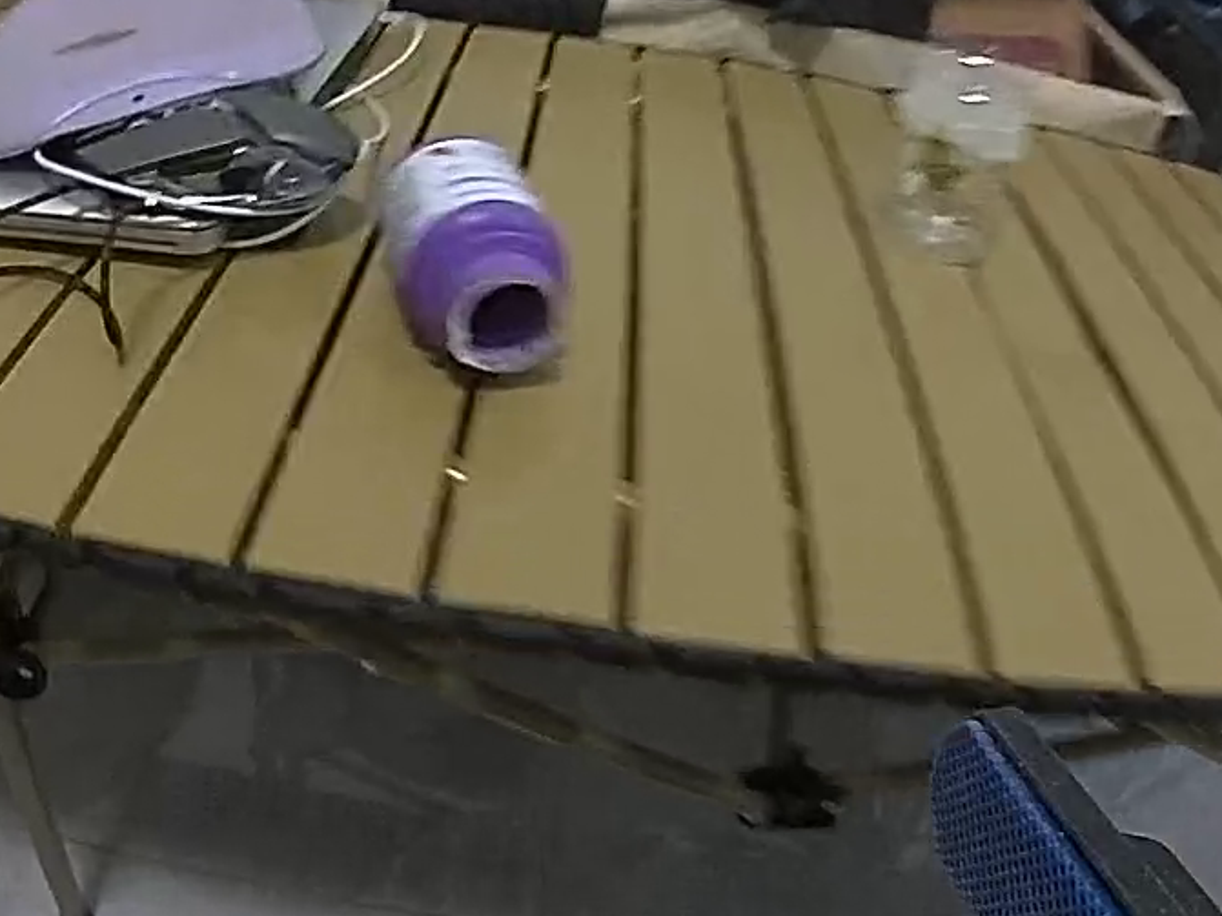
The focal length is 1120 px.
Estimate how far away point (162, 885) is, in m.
0.736
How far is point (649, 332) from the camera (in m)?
0.460
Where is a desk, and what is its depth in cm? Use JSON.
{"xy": [1011, 470], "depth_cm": 40.0}
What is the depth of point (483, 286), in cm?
39.1
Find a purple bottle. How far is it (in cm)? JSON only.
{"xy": [474, 255], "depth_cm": 39.1}
